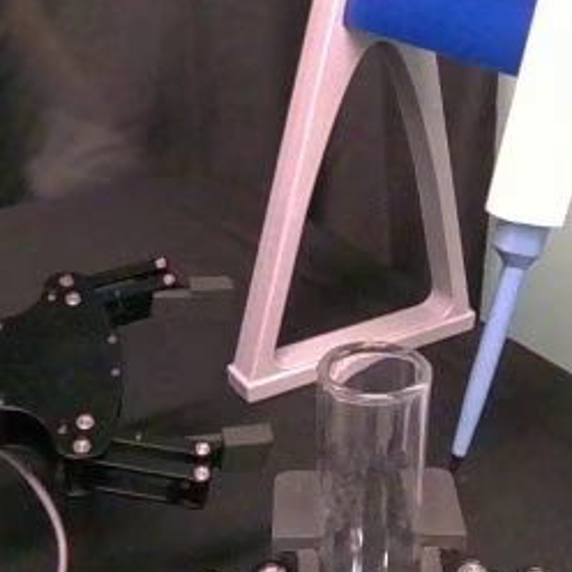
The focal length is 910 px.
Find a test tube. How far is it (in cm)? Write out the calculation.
Position in the image: (358, 559)
Opposite edges: (324, 513), (416, 513)
Size in pixels = 416 - 324 = 92 px
True size ≈ 1.5 cm
Depth = focal length * true size / size in pixels = 910 * 1.5 / 92 = 14.8 cm
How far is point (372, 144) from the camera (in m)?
0.933
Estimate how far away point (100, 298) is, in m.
0.370
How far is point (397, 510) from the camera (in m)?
0.143
